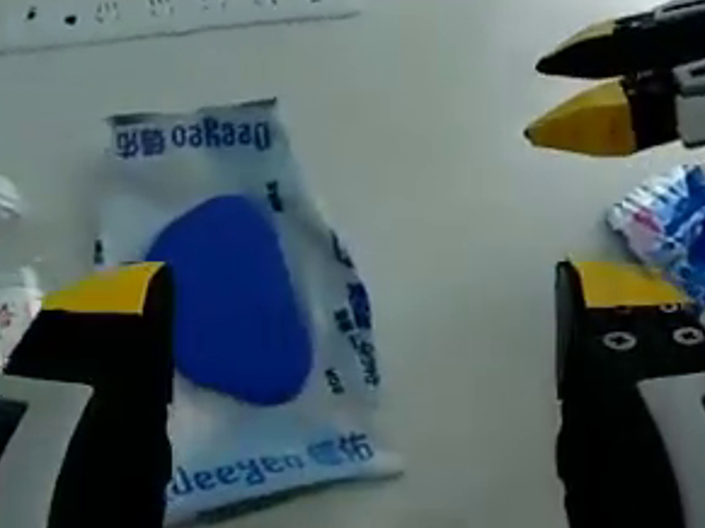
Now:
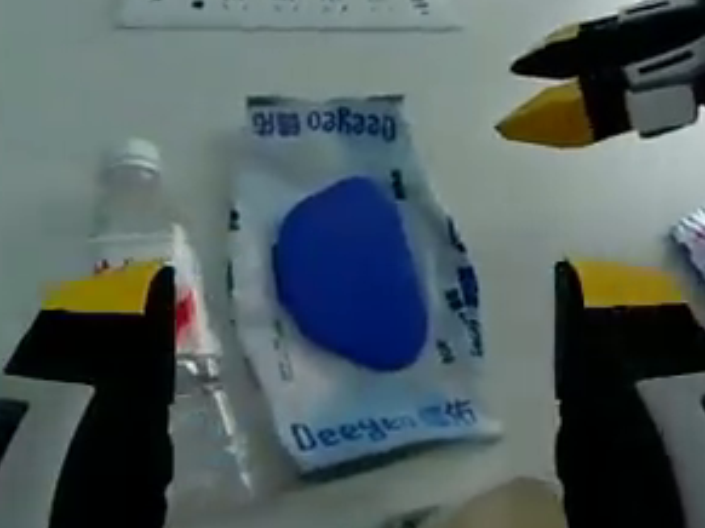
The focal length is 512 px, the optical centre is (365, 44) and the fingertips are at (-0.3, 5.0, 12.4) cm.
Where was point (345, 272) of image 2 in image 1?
[218, 299]
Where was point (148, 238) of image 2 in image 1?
[0, 282]
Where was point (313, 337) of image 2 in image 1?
[185, 372]
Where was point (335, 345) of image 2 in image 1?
[209, 379]
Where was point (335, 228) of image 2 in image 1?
[207, 252]
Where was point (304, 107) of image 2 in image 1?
[168, 122]
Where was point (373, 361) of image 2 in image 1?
[251, 396]
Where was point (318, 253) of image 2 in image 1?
[189, 280]
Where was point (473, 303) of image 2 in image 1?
[365, 324]
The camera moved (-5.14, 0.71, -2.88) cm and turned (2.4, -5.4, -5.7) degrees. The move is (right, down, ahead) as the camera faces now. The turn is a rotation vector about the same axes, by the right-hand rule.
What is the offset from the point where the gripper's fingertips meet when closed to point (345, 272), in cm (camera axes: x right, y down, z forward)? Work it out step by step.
Match in image 1: (218, 299)
Lens distortion: too large to triangulate
Depth by eye: about 23.9 cm
Right of the camera: about -1.0 cm
Down from the camera: about 11.4 cm
Offset = (right, down, depth) - fingertips = (-1.0, 11.4, 23.9) - (-0.3, 5.0, 12.4) = (-0.7, 6.4, 11.5) cm
If I closed now, would that point be between the fingertips? no
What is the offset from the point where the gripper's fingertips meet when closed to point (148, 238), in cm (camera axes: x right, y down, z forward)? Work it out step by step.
Match in image 1: (0, 282)
Lens distortion: too large to triangulate
Depth by eye: about 18.4 cm
Right of the camera: about -8.8 cm
Down from the camera: about 7.9 cm
Offset = (right, down, depth) - fingertips = (-8.8, 7.9, 18.4) - (-0.3, 5.0, 12.4) = (-8.5, 2.9, 6.0) cm
If I closed now, would that point be between the fingertips? no
